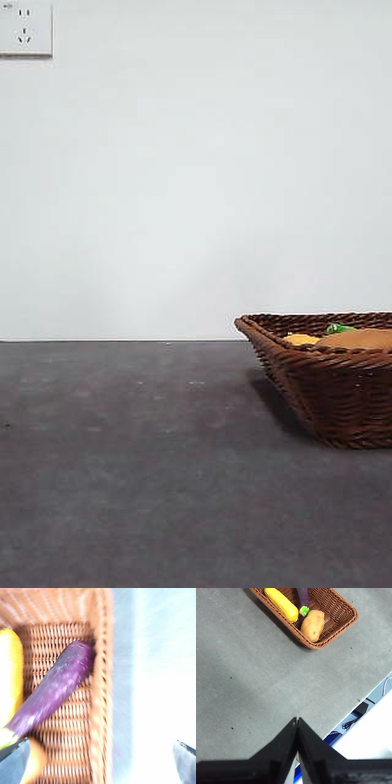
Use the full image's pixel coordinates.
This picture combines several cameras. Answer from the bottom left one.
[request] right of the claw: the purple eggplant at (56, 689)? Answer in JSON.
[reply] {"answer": false}
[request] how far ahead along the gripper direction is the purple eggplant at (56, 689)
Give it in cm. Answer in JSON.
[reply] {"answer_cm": 12.3}
